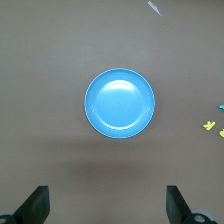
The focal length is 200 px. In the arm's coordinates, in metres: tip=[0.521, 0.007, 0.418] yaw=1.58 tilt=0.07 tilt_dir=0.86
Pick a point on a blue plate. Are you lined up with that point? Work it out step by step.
Blue plate: at (119, 104)
Where the gripper would land: (109, 117)
Error right in the picture: about 0.029 m
Error up in the picture: about 0.038 m
Picture right, in the arm's axes = (cos(yaw), sin(yaw)) = (cos(1.58), sin(1.58)) = (-0.009, 1.000)
Picture up, in the arm's axes = (-sin(yaw), cos(yaw)) = (-1.000, -0.009)
Move = error right * picture right + error up * picture up = 0.029 * (-0.009, 1.000) + 0.038 * (-1.000, -0.009) = (-0.038, 0.029) m
Target = tip + move = (0.521, 0.007) + (-0.038, 0.029) = (0.483, 0.036) m
Distance to move = sqrt((-0.038)^2 + 0.029^2) = 0.048 m
Lined up (within 0.02 m)? 0.048 >= 0.02, so no
